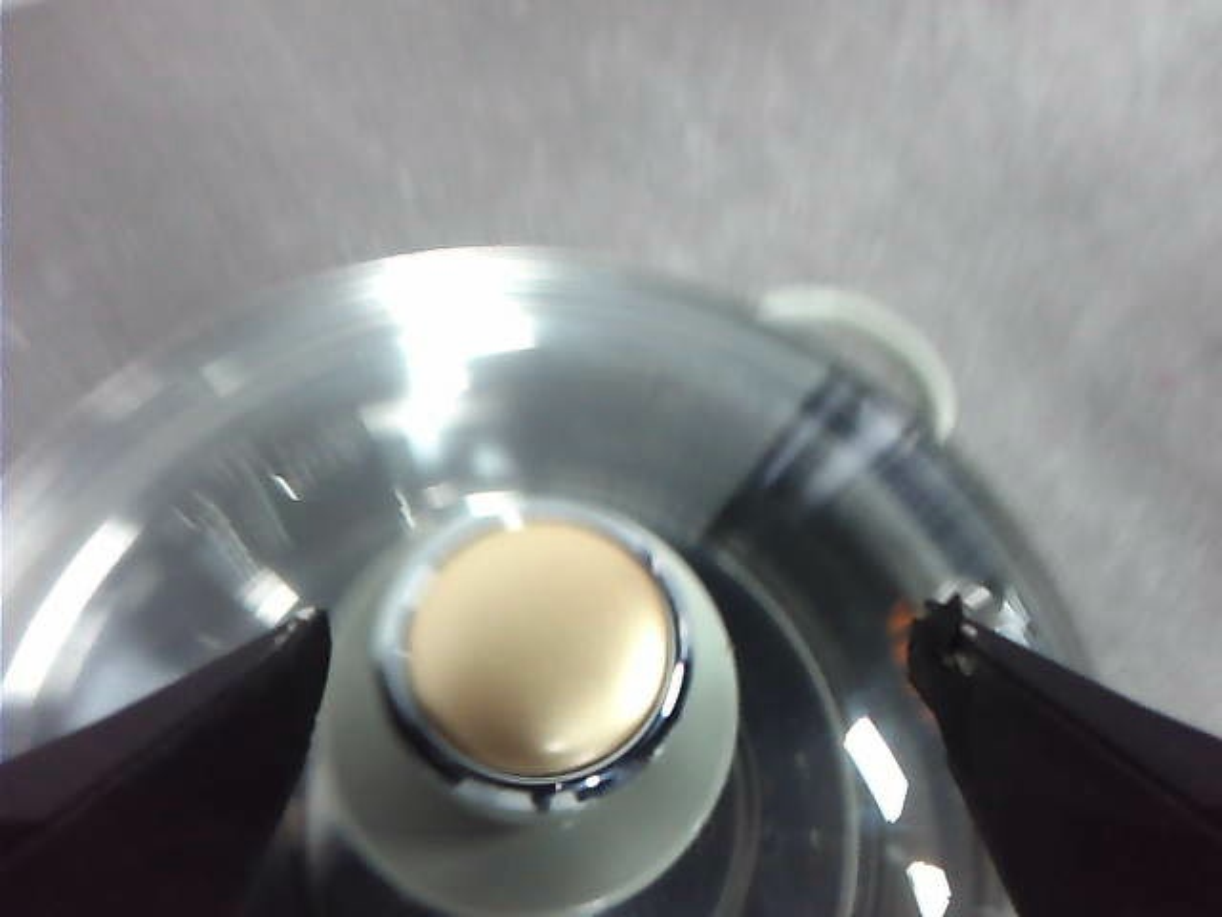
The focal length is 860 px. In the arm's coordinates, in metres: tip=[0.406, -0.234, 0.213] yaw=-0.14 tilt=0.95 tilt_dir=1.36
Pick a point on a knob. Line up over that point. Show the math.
Knob: pixel (539, 652)
Where the gripper would land: (621, 647)
Gap right in the picture ≈ -0.013 m
Gap up in the picture ≈ -0.001 m
Picture right, in the arm's axes = (cos(yaw), sin(yaw)) = (cos(-0.14), sin(-0.14)) = (0.990, -0.140)
Picture up, in the arm's axes = (-sin(yaw), cos(yaw)) = (0.140, 0.990)
Move = gap right * picture right + gap up * picture up = -0.013 * (0.990, -0.140) + (-0.001) * (0.140, 0.990) = (-0.013, 0.001) m
New position = tip + move = (0.406, -0.234) + (-0.013, 0.001) = (0.393, -0.233) m
Length of the move = sqrt((-0.013)^2 + 0.001^2) = 0.013 m
Lined up before the move (within 0.02 m)? 0.013 < 0.02, so yes
